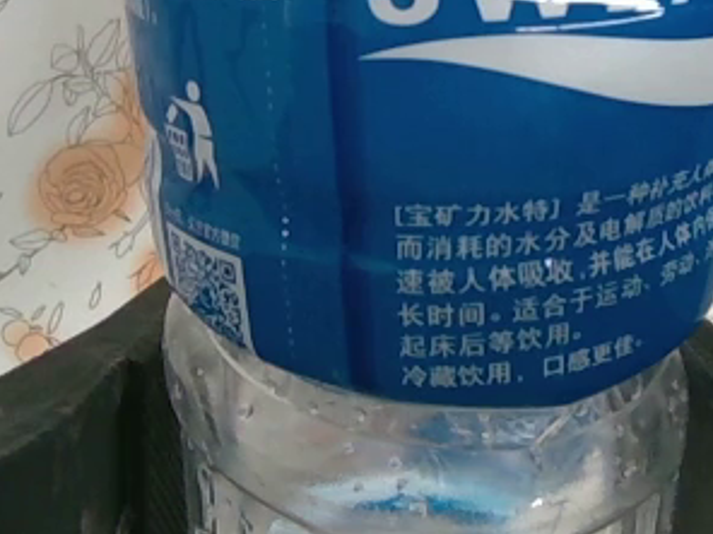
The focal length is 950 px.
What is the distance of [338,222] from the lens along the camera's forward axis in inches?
2.86

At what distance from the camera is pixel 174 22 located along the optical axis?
7.3cm

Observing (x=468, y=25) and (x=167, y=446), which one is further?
(x=167, y=446)

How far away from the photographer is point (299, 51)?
2.65 inches

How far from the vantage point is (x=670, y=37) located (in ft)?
0.224

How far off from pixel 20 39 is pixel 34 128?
0.030 metres

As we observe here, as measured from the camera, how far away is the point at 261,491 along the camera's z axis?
0.308 ft

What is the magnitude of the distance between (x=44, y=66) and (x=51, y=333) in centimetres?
8.5

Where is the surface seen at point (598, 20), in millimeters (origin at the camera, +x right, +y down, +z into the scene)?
(17, -18, 66)

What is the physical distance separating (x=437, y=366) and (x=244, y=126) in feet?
0.081

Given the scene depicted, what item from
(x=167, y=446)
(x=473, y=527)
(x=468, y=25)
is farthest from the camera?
(x=167, y=446)

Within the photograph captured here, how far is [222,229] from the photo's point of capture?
79mm

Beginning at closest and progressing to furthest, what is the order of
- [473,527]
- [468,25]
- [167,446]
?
[468,25], [473,527], [167,446]

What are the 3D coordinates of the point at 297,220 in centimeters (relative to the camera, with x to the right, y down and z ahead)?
(-0.5, -0.4, 7.4)

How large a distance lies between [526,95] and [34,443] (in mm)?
50

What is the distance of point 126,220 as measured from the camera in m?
0.307

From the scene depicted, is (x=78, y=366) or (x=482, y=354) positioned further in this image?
(x=78, y=366)

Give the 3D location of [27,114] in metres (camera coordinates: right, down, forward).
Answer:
(-0.105, -0.049, 0.304)

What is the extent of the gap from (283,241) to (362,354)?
0.037 ft

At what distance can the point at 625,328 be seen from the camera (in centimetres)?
8.0

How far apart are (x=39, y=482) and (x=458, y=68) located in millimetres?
49

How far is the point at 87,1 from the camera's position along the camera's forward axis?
0.306 meters

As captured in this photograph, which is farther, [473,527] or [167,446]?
[167,446]
